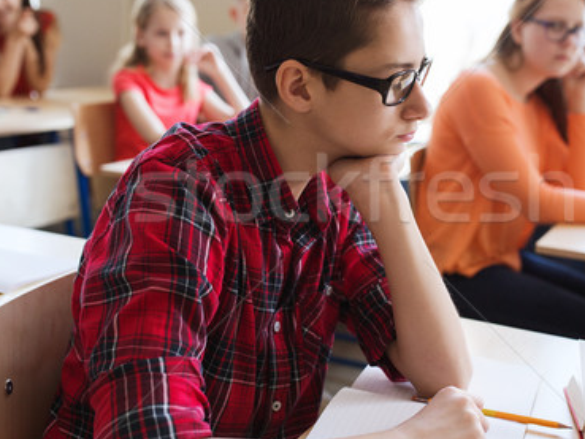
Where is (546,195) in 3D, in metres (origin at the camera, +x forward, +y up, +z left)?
(1.94, 0.06, -0.66)

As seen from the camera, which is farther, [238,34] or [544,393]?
[238,34]

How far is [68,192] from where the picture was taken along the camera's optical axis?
309 centimetres

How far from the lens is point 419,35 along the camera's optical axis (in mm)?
962

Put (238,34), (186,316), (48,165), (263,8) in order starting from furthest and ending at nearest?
(238,34) > (48,165) > (263,8) > (186,316)

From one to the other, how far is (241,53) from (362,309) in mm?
2846

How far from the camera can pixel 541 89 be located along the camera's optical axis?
2262mm

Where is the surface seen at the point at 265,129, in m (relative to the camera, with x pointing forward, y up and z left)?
(1.02, 0.12, 0.04)

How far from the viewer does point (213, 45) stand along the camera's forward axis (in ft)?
11.8

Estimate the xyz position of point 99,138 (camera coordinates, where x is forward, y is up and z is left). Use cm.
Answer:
(308, 32, 76)

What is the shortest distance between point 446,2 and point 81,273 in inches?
118

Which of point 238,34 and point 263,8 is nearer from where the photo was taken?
point 263,8

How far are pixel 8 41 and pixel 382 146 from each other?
129 inches

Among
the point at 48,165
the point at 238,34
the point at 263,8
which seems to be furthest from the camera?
the point at 238,34

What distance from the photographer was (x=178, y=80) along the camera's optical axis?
3.27 meters

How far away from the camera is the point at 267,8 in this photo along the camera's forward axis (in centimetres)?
98

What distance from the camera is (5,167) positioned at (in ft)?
8.68

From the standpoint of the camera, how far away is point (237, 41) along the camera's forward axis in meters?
3.71

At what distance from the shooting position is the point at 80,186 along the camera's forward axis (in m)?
3.13

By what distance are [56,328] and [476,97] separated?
4.10ft

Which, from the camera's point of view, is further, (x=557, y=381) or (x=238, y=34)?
(x=238, y=34)

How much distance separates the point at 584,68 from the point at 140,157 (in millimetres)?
1730

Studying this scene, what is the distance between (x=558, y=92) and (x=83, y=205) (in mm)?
1916
